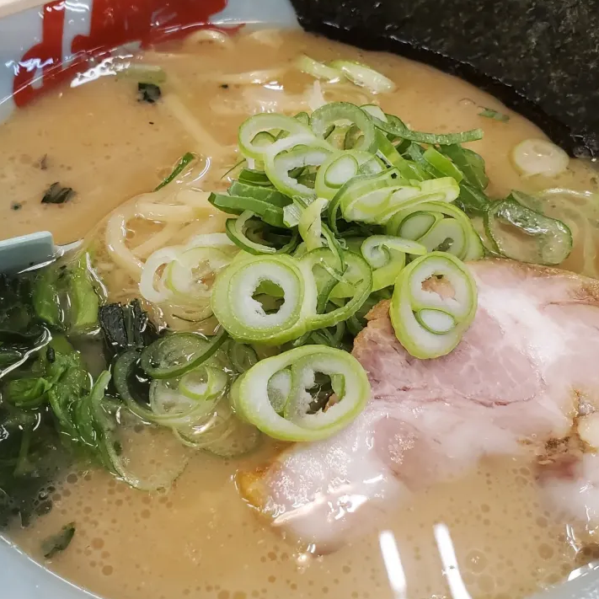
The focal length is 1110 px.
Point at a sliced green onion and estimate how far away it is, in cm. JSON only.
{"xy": [303, 394], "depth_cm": 22.2}
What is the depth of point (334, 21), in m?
0.31
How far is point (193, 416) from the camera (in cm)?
22.9
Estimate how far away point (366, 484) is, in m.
0.22
